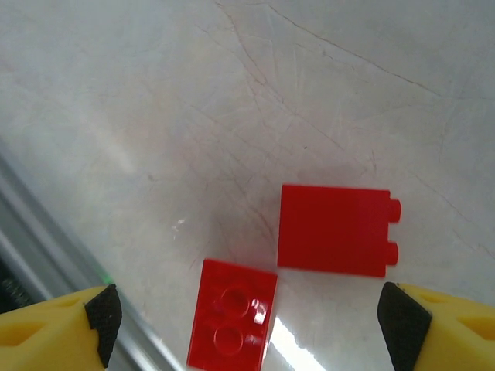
### From where the fingers are now, what move reaches the side-lying red lego at (x=334, y=229)? Give all three directions. Report lengths in cm. No need to be exact. Leave out the unit. Use signs: + is left and down and forward.
[-3, -1, 2]

### Would the studs-up red lego at (x=232, y=321) remain out ahead of the end effector after it moves 3.1 centimeters forward? (yes/no)
No

### In the wrist camera image, what side-to-side and up-down translation aligns the tool tip with the studs-up red lego at (x=232, y=321) (cm)? No need to be exact. Leave out the unit. Count left and down as positive.
[1, 3]

